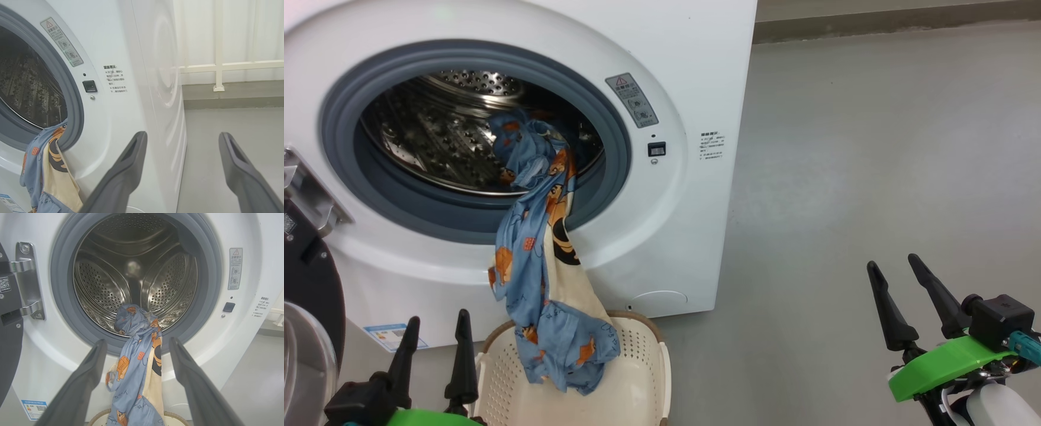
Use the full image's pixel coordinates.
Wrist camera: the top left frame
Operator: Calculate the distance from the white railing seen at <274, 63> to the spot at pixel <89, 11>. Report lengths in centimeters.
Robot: ~114 cm
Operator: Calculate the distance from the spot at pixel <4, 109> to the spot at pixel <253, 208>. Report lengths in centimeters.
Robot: ~65 cm
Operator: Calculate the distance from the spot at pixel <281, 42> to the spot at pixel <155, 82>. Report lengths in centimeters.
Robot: ~108 cm
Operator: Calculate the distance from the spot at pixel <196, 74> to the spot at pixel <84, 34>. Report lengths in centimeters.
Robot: ~110 cm
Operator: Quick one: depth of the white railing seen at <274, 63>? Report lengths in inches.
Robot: ~40 in
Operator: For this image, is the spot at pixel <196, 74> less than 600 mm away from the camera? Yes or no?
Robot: no
